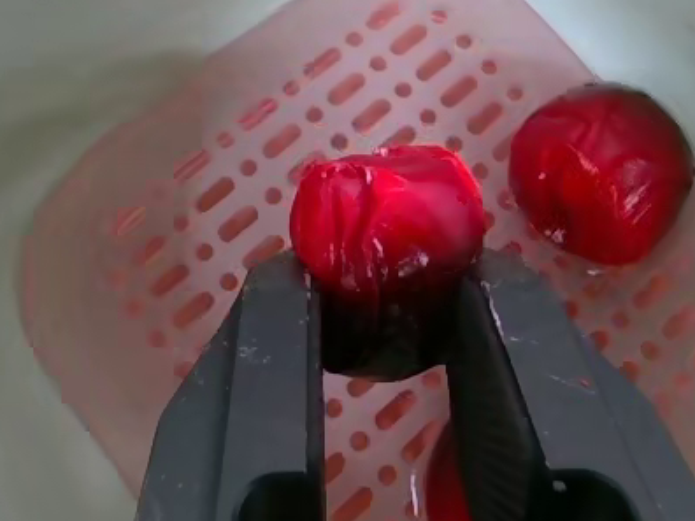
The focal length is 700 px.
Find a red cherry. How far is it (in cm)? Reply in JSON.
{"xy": [388, 216], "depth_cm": 7.7}
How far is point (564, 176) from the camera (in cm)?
12.0
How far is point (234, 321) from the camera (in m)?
0.075
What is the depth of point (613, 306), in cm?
12.9
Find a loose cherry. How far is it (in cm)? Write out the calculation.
Position in the image: (599, 171)
Opposite edges: (536, 112), (667, 231)
Size in pixels = sqrt((667 - 536)^2 + (231 - 112)^2) = 177 px
True size: about 3.1 cm
Depth = focal length * true size / size in pixels = 700 * 3.1 / 177 = 12.3 cm
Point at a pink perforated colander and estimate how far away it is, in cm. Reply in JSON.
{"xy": [193, 314], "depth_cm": 13.0}
